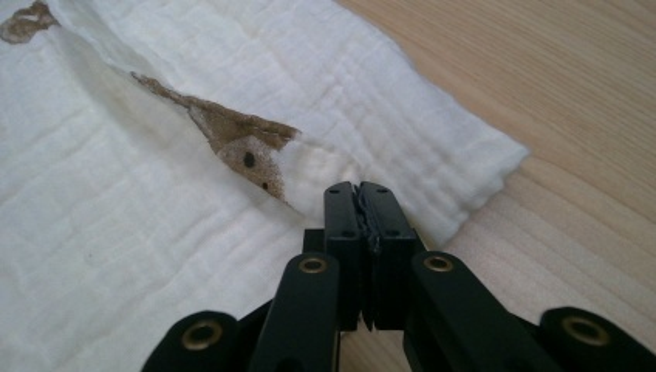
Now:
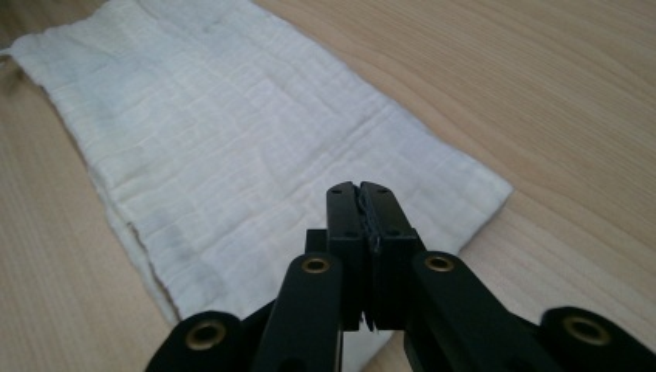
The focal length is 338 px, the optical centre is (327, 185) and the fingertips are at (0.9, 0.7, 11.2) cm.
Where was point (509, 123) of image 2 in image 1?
[489, 76]
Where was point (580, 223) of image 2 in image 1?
[575, 200]
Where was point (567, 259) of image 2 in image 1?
[559, 247]
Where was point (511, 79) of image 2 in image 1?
[491, 21]
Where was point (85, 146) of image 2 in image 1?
out of view
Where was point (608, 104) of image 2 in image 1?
[610, 46]
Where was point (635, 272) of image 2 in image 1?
[641, 258]
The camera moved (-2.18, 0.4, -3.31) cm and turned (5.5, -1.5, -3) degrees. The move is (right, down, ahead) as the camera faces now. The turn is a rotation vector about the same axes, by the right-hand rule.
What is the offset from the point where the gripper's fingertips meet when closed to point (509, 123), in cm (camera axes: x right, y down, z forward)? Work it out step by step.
Same point in image 1: (489, 76)
Lens distortion: small
Corrected for the turn = (489, 76) rotated by (-5.5, 1.5, 3) degrees = (500, 118)
Parallax in x = 500 - 509 = -9 px, too small to triangulate
Depth ≈ 17.9 cm
Right of the camera = (x - centre x) · depth / focal length = (509 - 327) · 17.9 / 338 = 9.6 cm
Down from the camera = (y - centre y) · depth / focal length = (123 - 185) · 17.9 / 338 = -3.3 cm
Offset = (right, down, depth) - fingertips = (9.6, -3.3, 17.9) - (0.9, 0.7, 11.2) = (8.7, -4.0, 6.7) cm
Between the fingers? no
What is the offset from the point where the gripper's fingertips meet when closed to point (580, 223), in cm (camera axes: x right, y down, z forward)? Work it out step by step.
Same point in image 1: (575, 200)
Lens distortion: small
Corrected for the turn = (575, 200) rotated by (-5.5, 1.5, 3) degrees = (590, 247)
Parallax in y = 247 - 223 = 24 px
Pixels from centre = 247 - 185 = 62 px
Depth = (focal length · move down - pixels from centre · move ahead) / parallax = (338 · 0.4 - 62 · (-3.31)) / 24 = (135.2 - (-205.22)) / 24 = 340.42 / 24 = 14.2 cm
Right of the camera ≈ 10.8 cm
Down from the camera ≈ 1.6 cm
Offset = (right, down, depth) - fingertips = (10.8, 1.6, 14.2) - (0.9, 0.7, 11.2) = (9.9, 0.9, 3.0) cm
Between the fingers? no
